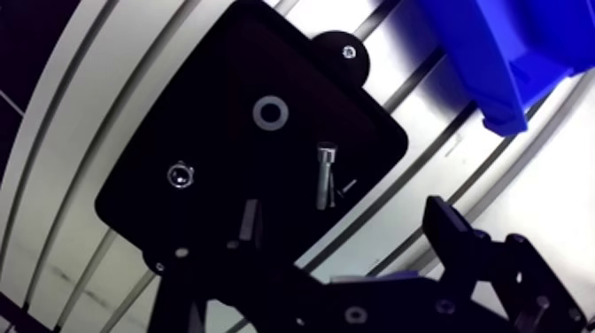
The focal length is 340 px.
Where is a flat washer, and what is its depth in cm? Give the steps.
Location: (269, 112)
Opposite edges: (252, 113), (289, 113)
Size in pixels = 289 - 252 = 37 px
Real size: about 2.4 cm
Distance from the camera = focal length * real size / size in pixels = 340 * 2.4 / 37 = 22.1 cm
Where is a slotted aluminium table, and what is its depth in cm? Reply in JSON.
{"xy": [549, 195], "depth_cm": 25.1}
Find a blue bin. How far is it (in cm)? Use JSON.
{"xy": [522, 54], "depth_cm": 20.9}
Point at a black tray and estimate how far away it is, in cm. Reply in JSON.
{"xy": [222, 88], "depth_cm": 21.5}
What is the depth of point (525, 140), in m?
0.24
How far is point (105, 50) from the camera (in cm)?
20.8
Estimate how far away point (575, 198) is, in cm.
25.3
